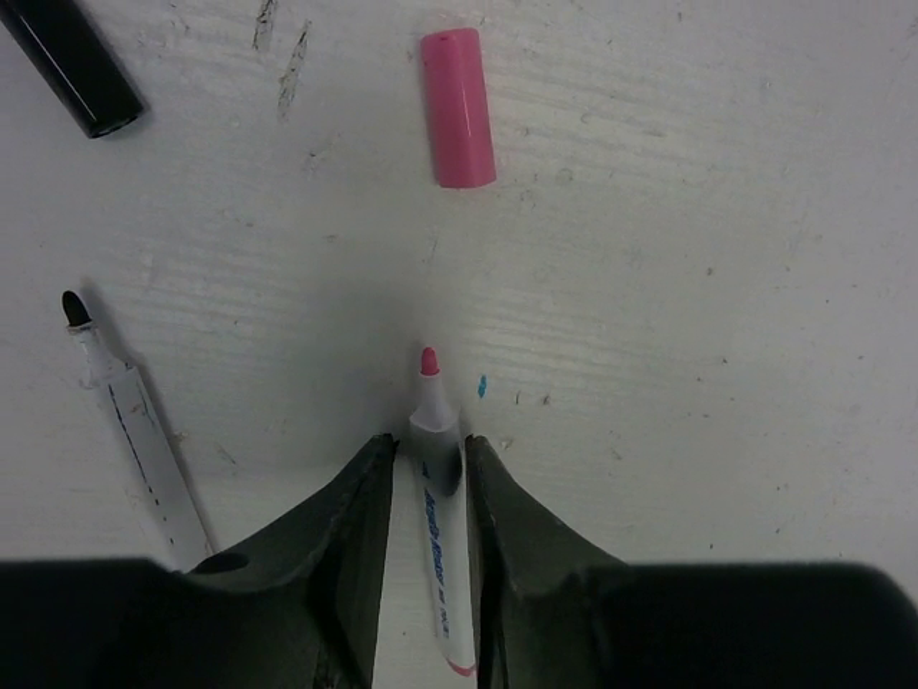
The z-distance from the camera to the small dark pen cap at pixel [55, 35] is 10.0 cm.
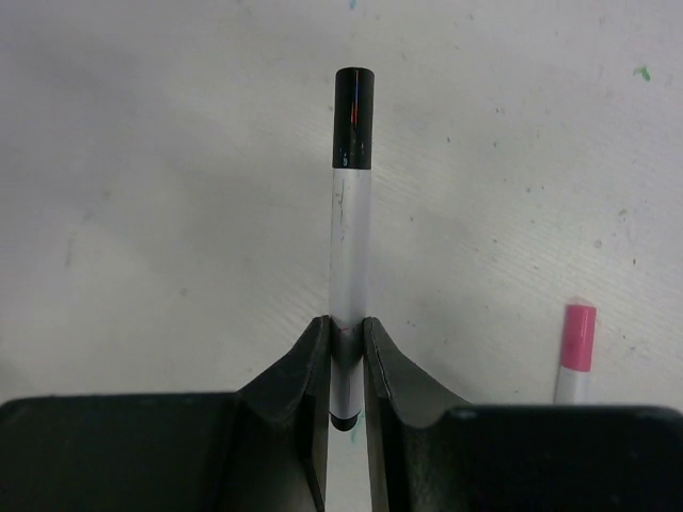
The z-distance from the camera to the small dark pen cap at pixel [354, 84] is 12.4 cm.
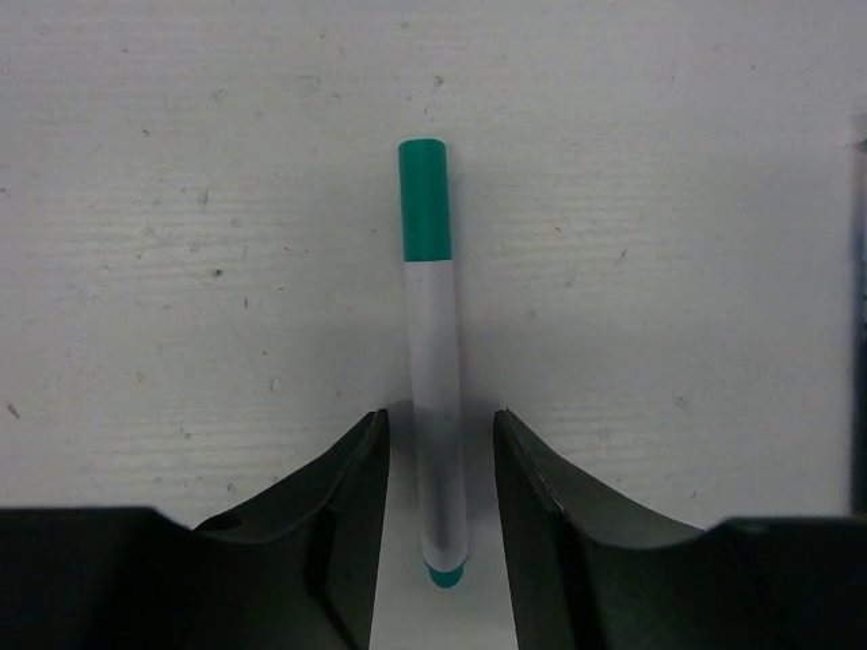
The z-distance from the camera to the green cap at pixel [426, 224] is 13.8 cm.
